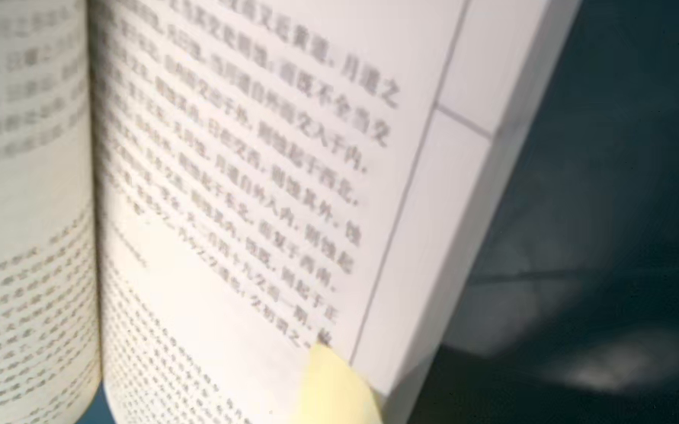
> which is nearer, pixel <55, 138> or pixel <375, 271>
Tell me briefly.
Closer: pixel <375, 271>
> If I drew a straight line from pixel <100, 63> to pixel <356, 106>, how long would it be in centimeters? Tell me briefly.
7.3 centimeters
> Give the depth of pixel <297, 94> relative to the camera. [centimeters] Answer in a sentence.
Pixel <297, 94> sits about 8.3 centimeters away.
> What is the depth value of pixel <201, 352> in centimeters? Tell me briefly.
Close to 12.8 centimeters.
> Checking: how far is pixel <100, 63> from my camera right now in centimeters? Tell me briefly.
Somewhere near 12.1 centimeters.
> From the viewpoint of this shot, is pixel <392, 200> under 3 centimeters away? (yes/no)
No.
